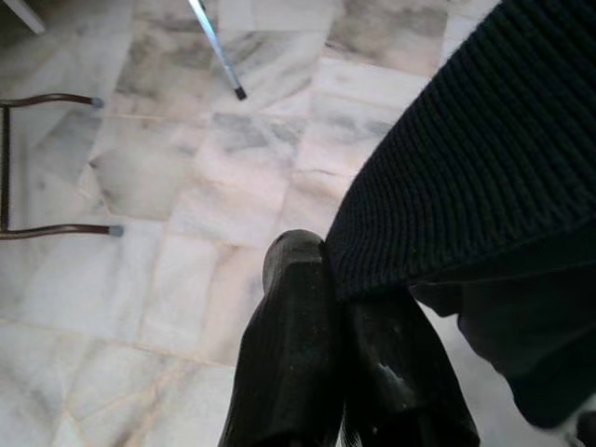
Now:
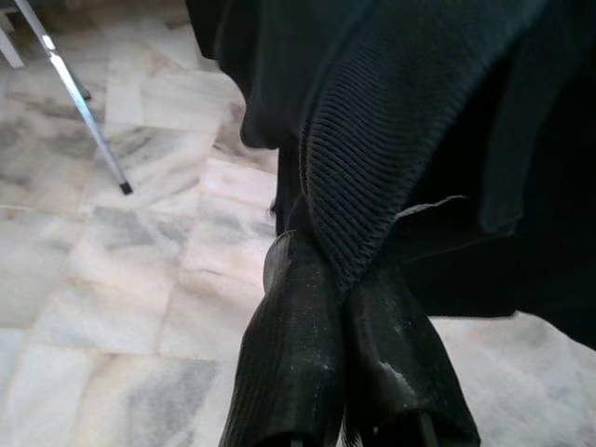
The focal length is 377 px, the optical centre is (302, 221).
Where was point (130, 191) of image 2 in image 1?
[244, 96]
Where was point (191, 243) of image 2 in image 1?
[304, 144]
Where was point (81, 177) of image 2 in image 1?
[200, 86]
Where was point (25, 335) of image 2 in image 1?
[163, 226]
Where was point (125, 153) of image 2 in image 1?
[238, 59]
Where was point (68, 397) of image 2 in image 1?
[200, 279]
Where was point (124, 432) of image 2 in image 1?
[247, 313]
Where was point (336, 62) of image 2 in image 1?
moved
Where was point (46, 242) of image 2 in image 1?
[174, 147]
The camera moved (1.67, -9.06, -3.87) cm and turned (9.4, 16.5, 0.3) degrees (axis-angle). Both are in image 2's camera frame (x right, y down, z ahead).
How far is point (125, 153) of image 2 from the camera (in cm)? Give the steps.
In image 1: (238, 59)
Lens distortion: small
Without the rotation = (238, 59) rotated by (-9.4, -16.5, -0.3) degrees = (124, 118)
Parallax in y = 118 - 153 = -35 px
Pixels from centre = 118 - 221 = -103 px
Depth = (focal length * move down - pixels from centre * move ahead) / parallax = (377 * (-9.06) - (-103) * (-3.87)) / (-35) = (-3415.62 - 398.61) / (-35) = -3814.23 / (-35) = 109.0 cm
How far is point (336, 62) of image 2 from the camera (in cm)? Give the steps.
In image 1: it moved, so can't triangulate
Estimated depth: about 8.5 cm
